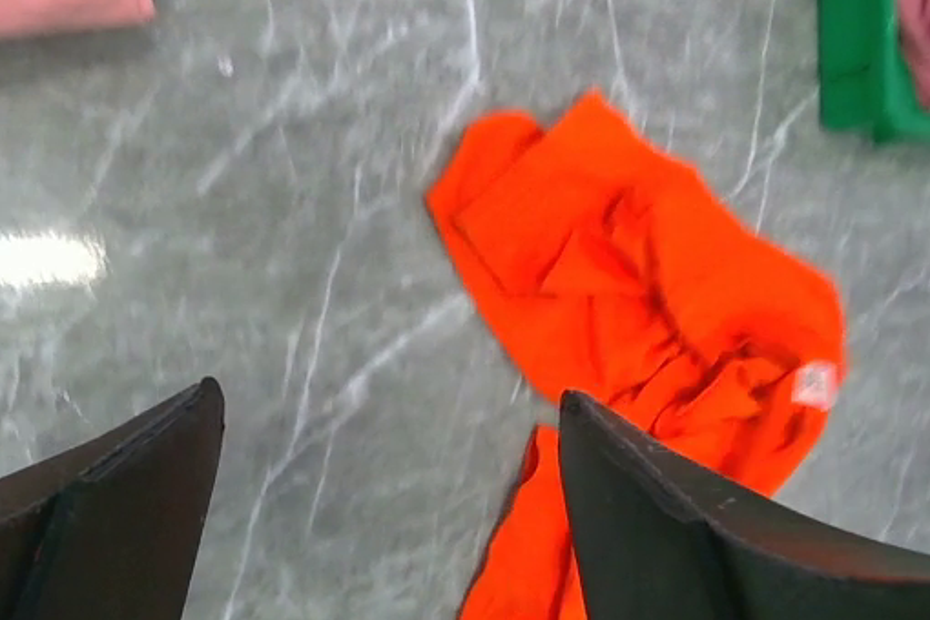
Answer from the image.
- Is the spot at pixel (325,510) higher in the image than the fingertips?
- No.
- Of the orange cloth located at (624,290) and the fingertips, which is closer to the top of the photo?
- The orange cloth located at (624,290) is nearer the top of the photo than the fingertips.
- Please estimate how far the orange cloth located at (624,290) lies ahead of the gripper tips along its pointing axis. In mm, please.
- Around 203 millimeters to go.
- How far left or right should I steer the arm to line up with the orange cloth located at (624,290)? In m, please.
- About 0.126 meters right, I think.
